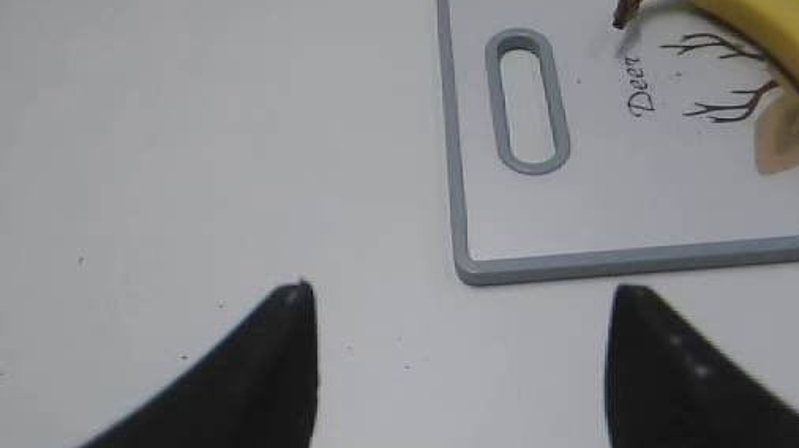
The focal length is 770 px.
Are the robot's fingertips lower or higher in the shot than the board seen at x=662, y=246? lower
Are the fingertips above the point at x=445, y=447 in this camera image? yes
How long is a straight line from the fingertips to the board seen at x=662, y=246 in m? 0.280
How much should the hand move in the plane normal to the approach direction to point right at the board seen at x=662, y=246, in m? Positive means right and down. (0.102, 0.112)
